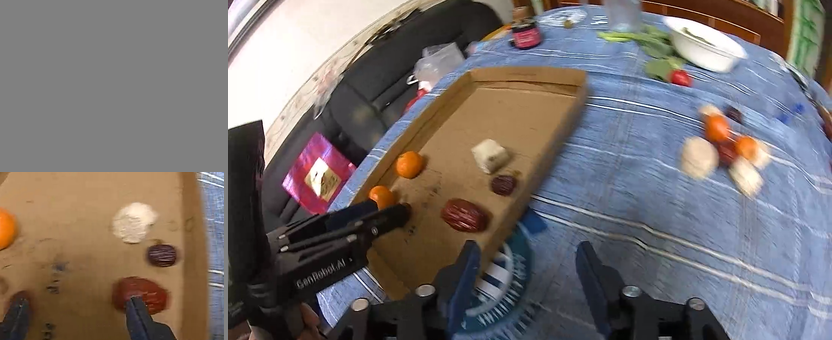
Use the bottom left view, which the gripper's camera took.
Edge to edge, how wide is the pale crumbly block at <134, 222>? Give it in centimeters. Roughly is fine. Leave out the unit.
3
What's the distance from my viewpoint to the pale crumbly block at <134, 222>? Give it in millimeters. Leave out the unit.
196
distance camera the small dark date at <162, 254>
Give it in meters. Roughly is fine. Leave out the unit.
0.20
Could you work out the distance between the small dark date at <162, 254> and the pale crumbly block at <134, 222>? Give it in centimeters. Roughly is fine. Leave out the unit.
4
